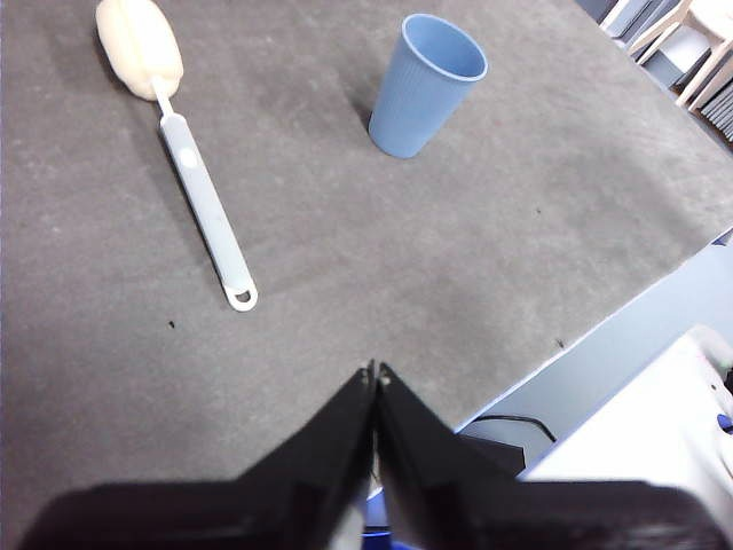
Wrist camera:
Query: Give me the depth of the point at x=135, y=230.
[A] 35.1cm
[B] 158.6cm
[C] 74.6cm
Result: A
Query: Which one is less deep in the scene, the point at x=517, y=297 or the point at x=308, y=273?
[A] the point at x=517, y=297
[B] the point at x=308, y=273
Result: B
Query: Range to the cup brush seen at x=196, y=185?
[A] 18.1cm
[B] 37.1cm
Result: B
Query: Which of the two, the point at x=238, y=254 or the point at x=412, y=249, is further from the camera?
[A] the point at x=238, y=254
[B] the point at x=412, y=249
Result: B
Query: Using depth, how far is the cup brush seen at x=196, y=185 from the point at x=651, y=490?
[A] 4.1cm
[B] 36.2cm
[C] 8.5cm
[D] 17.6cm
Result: B
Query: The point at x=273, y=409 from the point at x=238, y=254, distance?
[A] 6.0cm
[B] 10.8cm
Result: B
